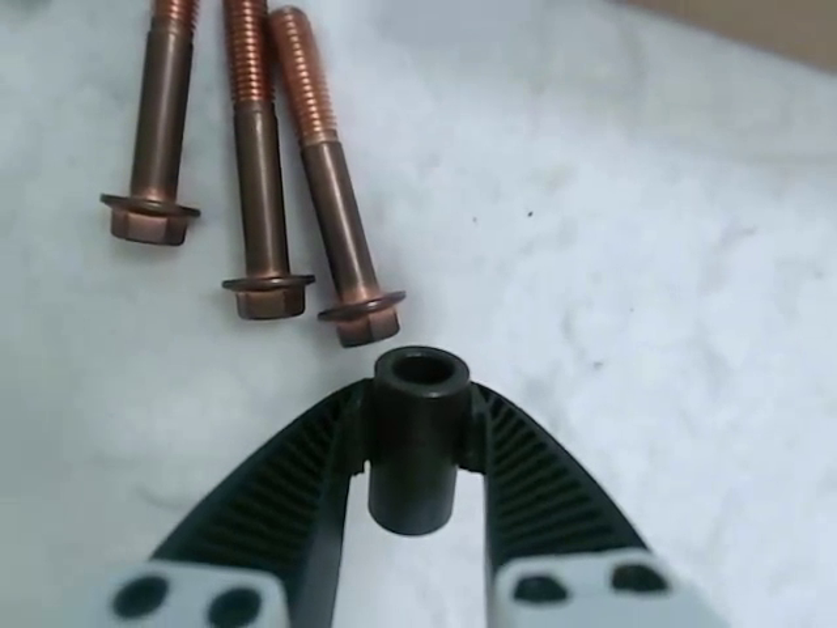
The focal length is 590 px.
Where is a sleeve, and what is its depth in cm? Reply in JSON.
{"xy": [416, 458], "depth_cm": 11.7}
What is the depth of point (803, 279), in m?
0.147
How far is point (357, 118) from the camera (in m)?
0.141
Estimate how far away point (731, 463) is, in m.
0.152
